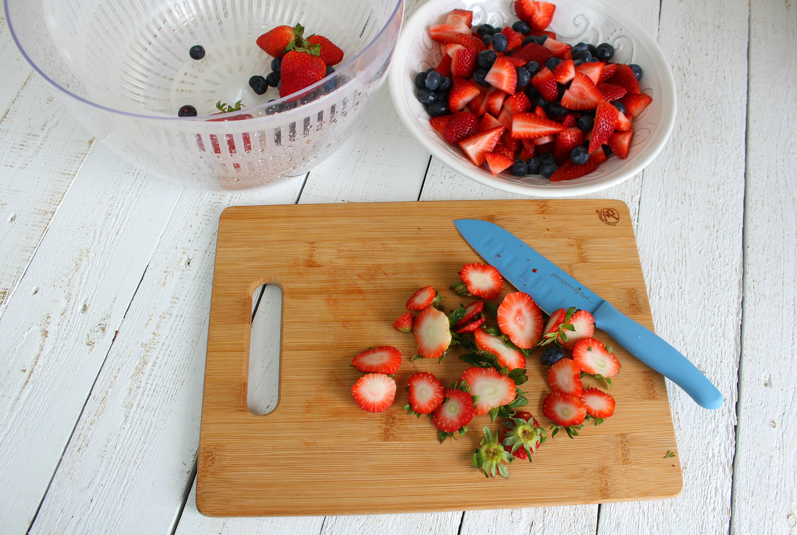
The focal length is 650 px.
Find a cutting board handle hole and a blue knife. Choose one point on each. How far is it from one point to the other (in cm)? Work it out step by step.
Cutting board handle hole: at (265, 349), depth: about 51.7 cm
Blue knife: at (582, 298), depth: about 50.8 cm
Offset in the image plane: about 25.2 cm
Depth offset = 51.7 - 50.8 = 0.9 cm
Total distance = sqrt(offset in the image plane^2 + depth offset^2) = sqrt(25.2^2 + 0.9^2) = 25.2 cm
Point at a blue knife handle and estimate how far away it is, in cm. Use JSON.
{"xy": [657, 355], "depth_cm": 48.9}
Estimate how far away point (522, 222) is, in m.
0.553
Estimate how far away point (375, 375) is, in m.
0.476
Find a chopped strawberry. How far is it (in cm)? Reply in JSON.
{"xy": [520, 319], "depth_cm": 49.7}
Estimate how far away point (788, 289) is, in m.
0.561
